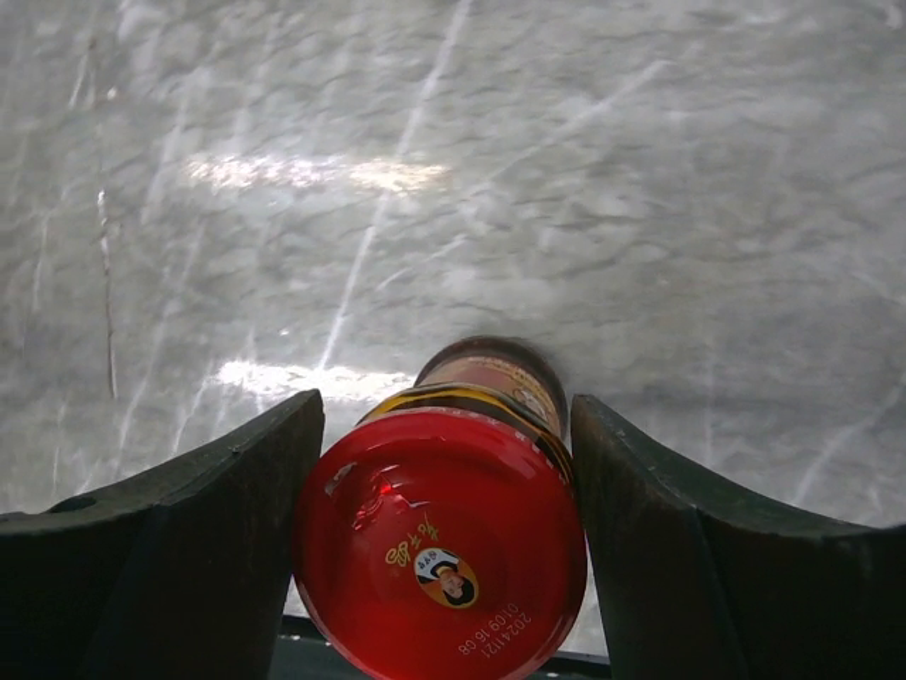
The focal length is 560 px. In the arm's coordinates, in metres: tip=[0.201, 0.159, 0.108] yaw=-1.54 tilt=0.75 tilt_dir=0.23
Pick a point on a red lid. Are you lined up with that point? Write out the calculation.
Red lid: at (439, 539)
Spot straight below the gripper: (443, 406)
Gap right in the image ≈ 0.006 m
Gap up in the image ≈ -0.018 m
Image right, in the arm's axes = (cos(yaw), sin(yaw)) = (cos(-1.54), sin(-1.54)) = (0.031, -1.000)
Image up, in the arm's axes = (-sin(yaw), cos(yaw)) = (1.000, 0.031)
Move = gap right · image right + gap up · image up = 0.006 · (0.031, -1.000) + (-0.018) · (1.000, 0.031) = (-0.018, -0.007) m
New position = tip + move = (0.201, 0.159) + (-0.018, -0.007) = (0.183, 0.152) m
Distance to move = √((-0.018)² + (-0.007)²) = 0.019 m
Lined up (within 0.02 m)? 0.019 < 0.02, so yes
